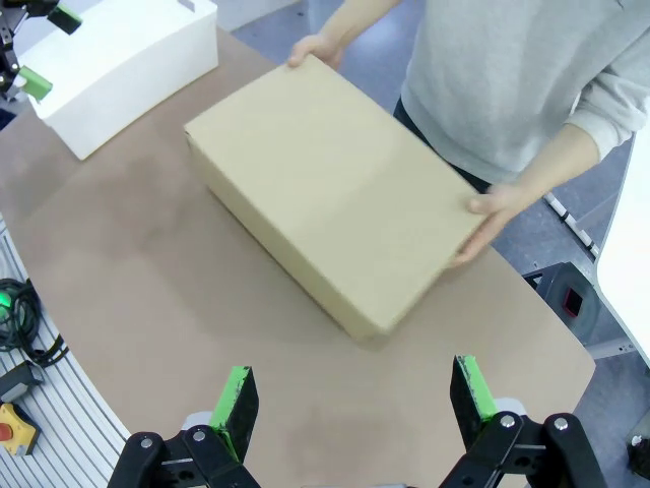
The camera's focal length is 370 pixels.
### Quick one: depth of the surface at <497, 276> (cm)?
55.4 centimeters.

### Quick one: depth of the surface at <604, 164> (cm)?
186.5 centimeters.

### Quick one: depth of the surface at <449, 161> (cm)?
72.4 centimeters.

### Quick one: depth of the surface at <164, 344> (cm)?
47.3 centimeters.

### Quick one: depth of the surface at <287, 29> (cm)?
208.2 centimeters.

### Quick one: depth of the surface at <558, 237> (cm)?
162.6 centimeters.

